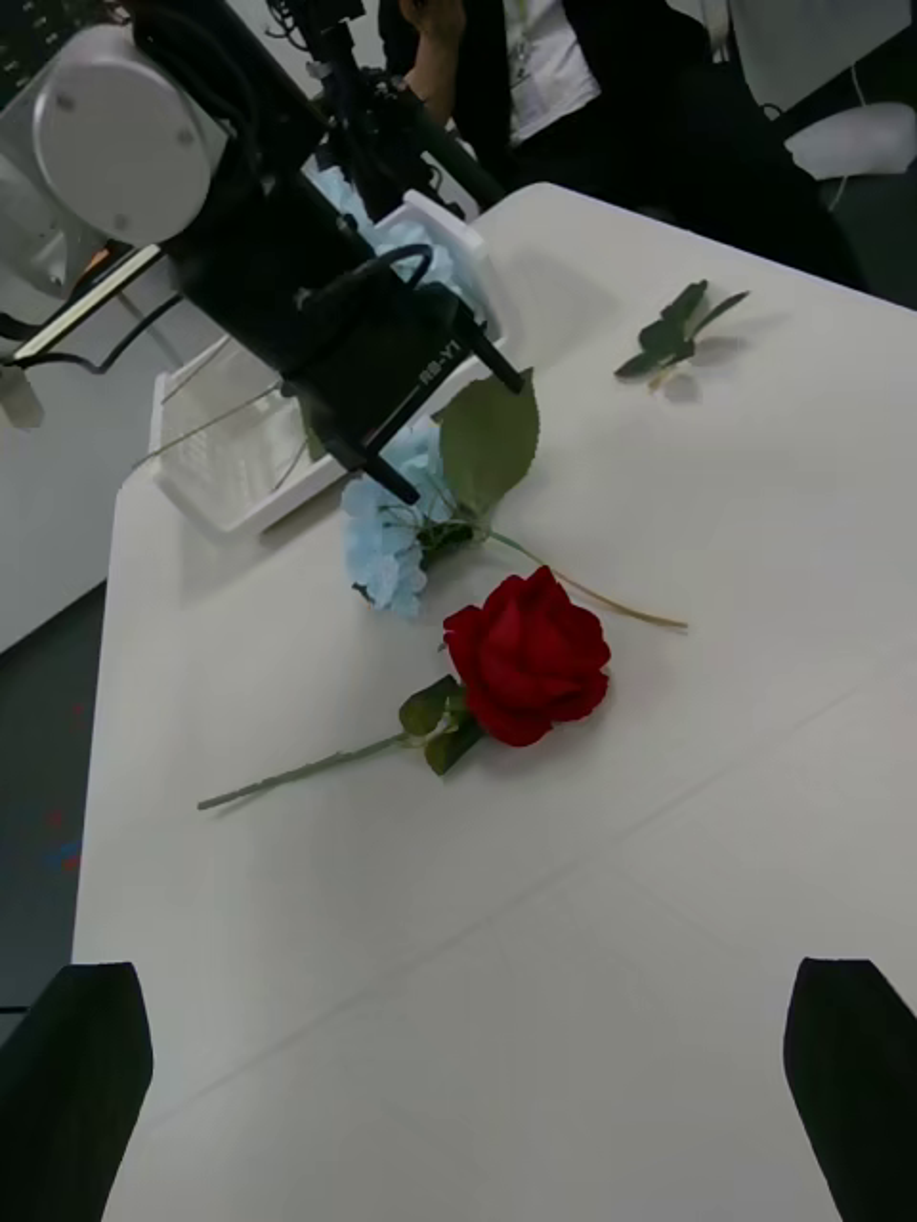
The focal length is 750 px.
the red flower grip opening - 8.6 cm
the dark leaf at 419,715 depth estimate - 45.3 cm
